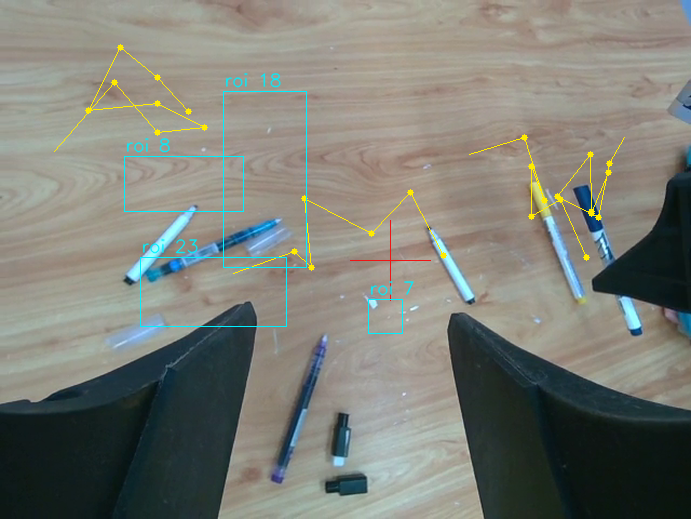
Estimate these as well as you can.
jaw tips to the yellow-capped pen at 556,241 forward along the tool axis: 9 inches
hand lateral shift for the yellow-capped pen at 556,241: 9 inches right
